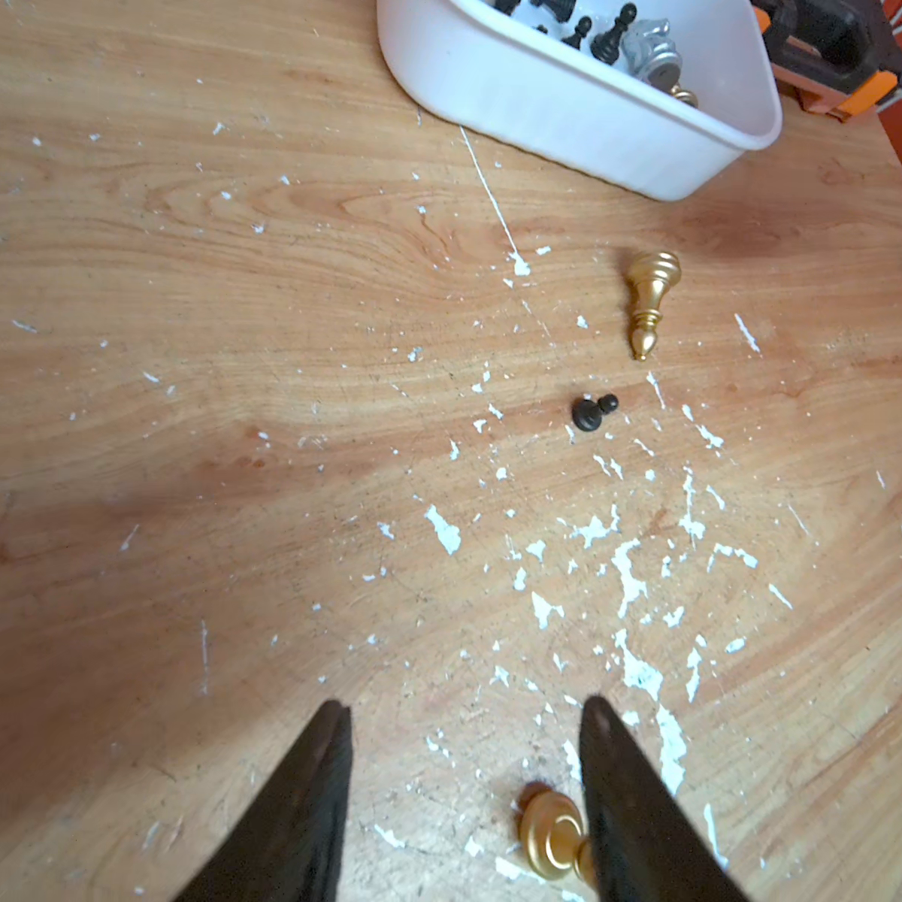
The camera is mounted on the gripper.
In the wrist camera image, does the gripper need to move up or down to point straight at the white storage box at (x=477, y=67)? Tell me briefly.
Up.
Which way to the black pawn at (x=607, y=42) from the tool tip, left or right? Tell me briefly.
Looks like right.
sideways offset the white storage box vs gripper
Use millimeters. Tell me briefly.
It's 7 millimeters right.
What vertical correction in the tool frame aligns the tool tip with the black pawn at (x=607, y=42), in millimeters? Tell me briefly.
Target offset 156 millimeters up.
